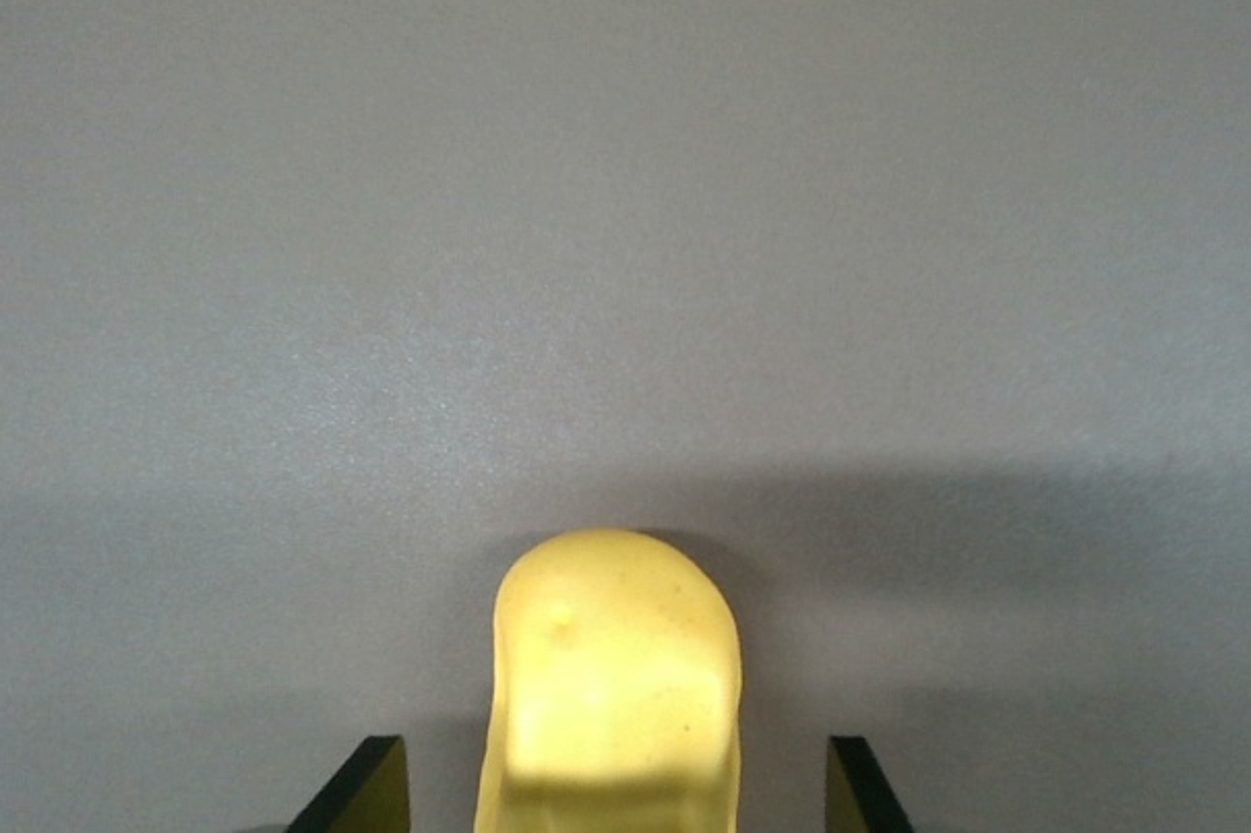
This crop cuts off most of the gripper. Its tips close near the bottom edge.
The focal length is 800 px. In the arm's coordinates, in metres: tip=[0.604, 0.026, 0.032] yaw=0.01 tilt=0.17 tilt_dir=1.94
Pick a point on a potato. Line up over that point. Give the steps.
Potato: at (611, 755)
Spot straight below the gripper: (617, 797)
Gap right in the picture ≈ 0.001 m
Gap up in the picture ≈ 0.012 m
Picture right, in the arm's axes = (cos(yaw), sin(yaw)) = (cos(0.01), sin(0.01)) = (1.000, 0.010)
Picture up, in the arm's axes = (-sin(yaw), cos(yaw)) = (-0.010, 1.000)
Move = gap right × picture right + gap up × picture up = 0.001 × (1.000, 0.010) + 0.012 × (-0.010, 1.000) = (0.001, 0.012) m
New position = tip + move = (0.604, 0.026) + (0.001, 0.012) = (0.605, 0.038) m
Length of the move = √(0.001² + 0.012²) = 0.012 m
Lined up already (within 0.02 m)? 0.012 < 0.02, so yes
